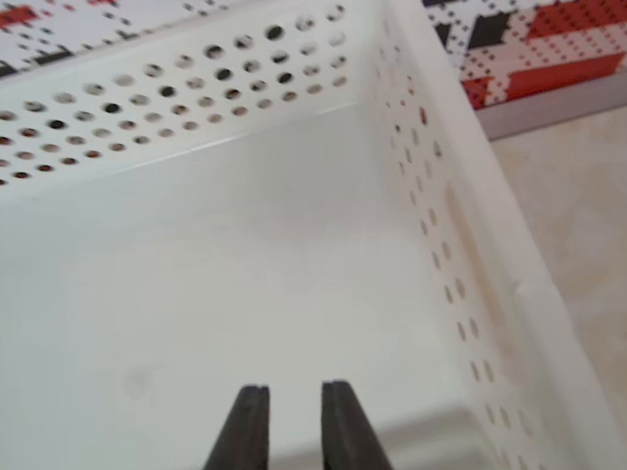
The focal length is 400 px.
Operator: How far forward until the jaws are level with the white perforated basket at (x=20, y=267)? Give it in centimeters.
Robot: Approx. 13.1 centimetres.
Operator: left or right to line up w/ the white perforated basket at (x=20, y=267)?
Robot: Left.
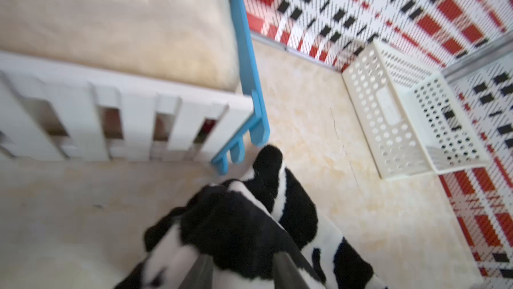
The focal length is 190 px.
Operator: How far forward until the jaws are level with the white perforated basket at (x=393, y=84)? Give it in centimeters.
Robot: Approx. 29.2 centimetres.
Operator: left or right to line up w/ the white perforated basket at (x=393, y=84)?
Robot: Right.
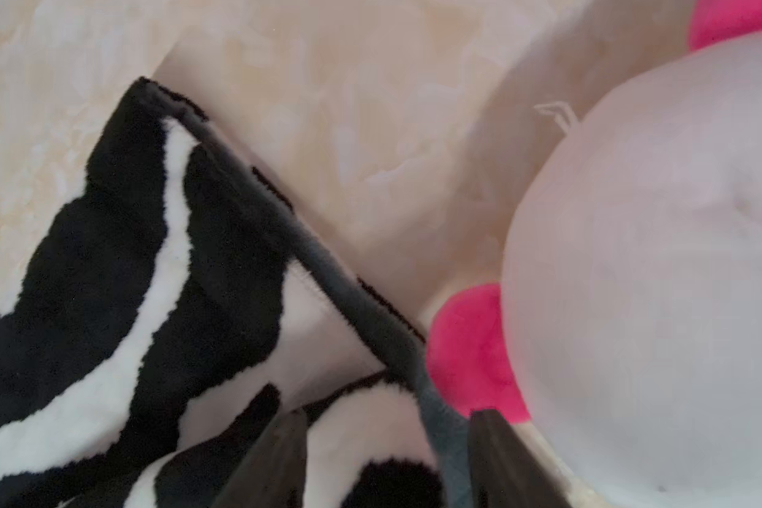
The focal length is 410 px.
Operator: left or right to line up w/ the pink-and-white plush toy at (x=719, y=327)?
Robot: Right.
